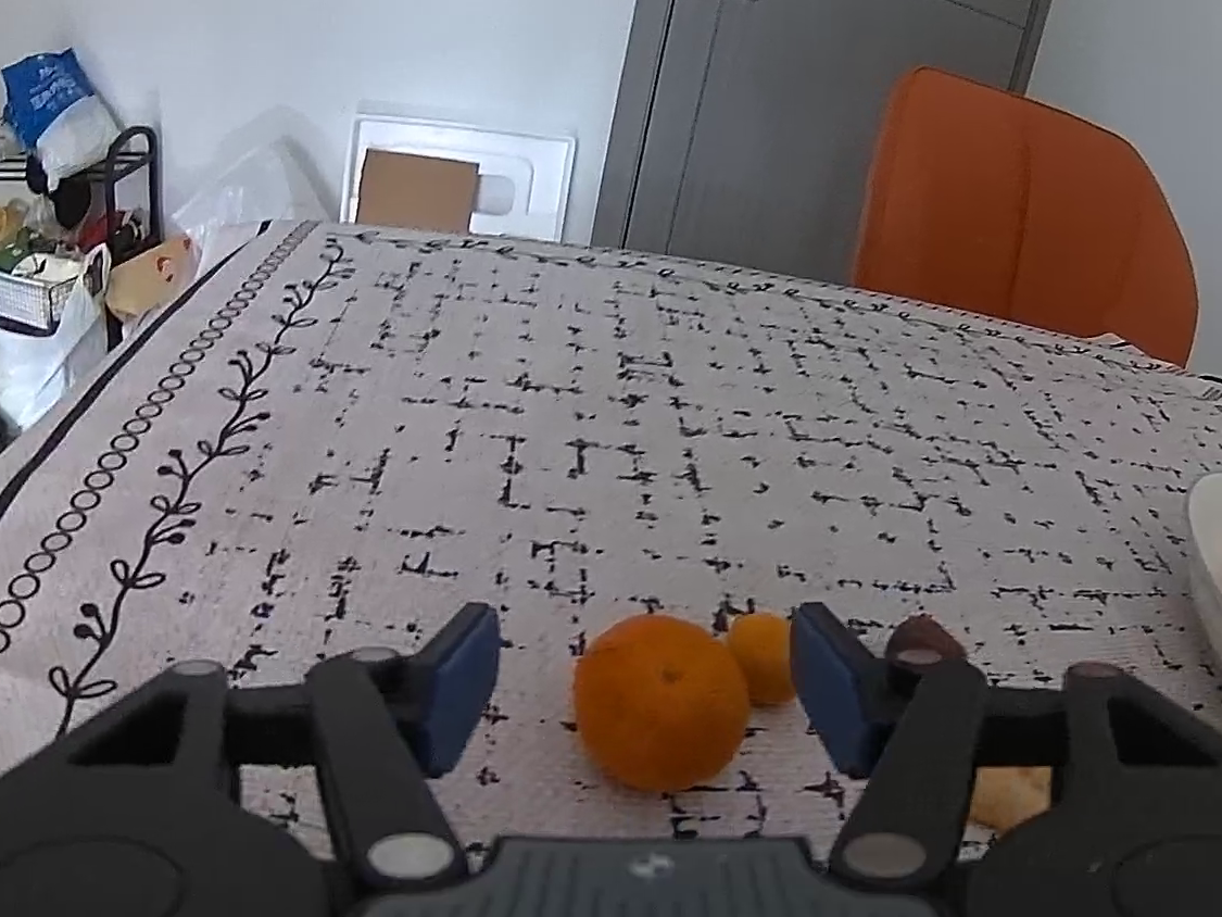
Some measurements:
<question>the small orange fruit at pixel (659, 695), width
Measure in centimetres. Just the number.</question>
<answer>4.1</answer>
